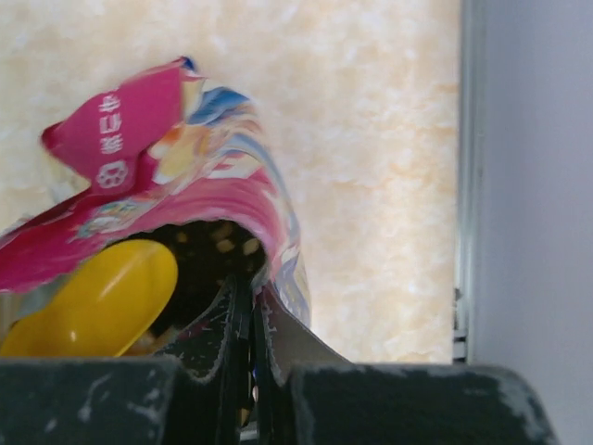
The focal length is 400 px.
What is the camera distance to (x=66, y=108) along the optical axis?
391mm

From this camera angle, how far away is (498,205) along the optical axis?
21.87 inches

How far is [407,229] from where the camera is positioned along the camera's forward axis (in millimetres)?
515

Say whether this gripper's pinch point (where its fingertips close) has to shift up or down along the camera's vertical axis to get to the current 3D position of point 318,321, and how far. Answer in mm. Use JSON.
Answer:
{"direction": "down", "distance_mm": 99}

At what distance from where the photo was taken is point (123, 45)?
1.315ft

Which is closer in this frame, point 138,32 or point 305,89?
point 138,32

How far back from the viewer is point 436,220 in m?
0.526

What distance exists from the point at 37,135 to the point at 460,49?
0.499 m

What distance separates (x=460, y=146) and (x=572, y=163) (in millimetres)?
118

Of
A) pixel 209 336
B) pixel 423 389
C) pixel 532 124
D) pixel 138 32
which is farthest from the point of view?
pixel 532 124

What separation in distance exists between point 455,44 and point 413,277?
0.963ft

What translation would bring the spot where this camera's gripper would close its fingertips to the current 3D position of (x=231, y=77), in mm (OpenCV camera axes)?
(-55, -181, 288)

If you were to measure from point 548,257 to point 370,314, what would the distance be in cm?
21.6

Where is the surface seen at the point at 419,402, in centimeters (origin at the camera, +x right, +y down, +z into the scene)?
(0.9, 1.4, 3.2)

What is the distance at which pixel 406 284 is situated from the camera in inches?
20.55

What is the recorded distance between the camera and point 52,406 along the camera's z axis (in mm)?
29

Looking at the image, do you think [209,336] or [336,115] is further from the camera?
[336,115]

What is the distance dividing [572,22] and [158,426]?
563 mm

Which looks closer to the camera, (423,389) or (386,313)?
(423,389)

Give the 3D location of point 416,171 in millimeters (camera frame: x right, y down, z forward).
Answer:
(147, -63, 511)

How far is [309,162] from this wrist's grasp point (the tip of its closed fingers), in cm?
33.6

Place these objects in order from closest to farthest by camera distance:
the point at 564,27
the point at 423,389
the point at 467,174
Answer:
the point at 423,389
the point at 564,27
the point at 467,174

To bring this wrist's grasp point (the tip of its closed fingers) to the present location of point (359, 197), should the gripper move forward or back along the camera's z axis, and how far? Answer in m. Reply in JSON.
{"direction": "forward", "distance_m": 0.344}

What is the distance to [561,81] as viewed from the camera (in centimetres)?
46.4

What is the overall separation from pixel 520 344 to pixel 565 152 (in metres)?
0.244

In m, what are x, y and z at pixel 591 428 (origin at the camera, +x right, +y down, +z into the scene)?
(0.317, 0.223, 0.457)

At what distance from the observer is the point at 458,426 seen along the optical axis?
31 mm
